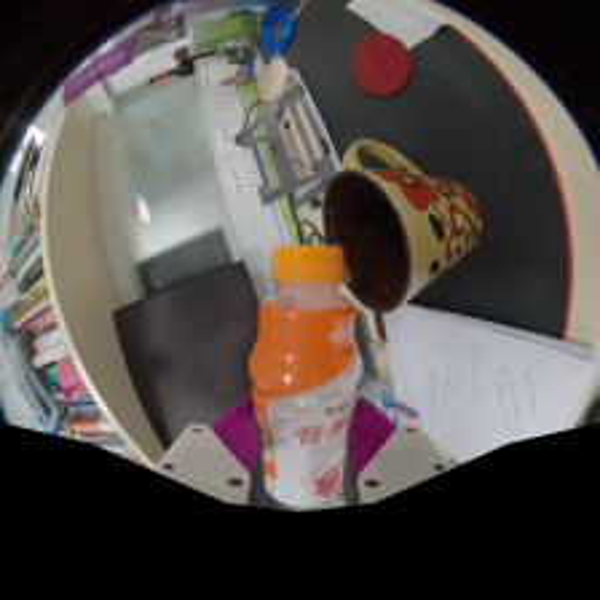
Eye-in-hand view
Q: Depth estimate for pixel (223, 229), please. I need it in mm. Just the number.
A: 504
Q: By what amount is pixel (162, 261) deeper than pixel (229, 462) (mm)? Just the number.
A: 403
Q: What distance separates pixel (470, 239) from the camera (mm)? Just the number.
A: 130
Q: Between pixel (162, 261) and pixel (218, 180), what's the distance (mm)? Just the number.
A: 230
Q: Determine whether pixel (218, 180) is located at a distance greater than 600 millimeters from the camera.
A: no
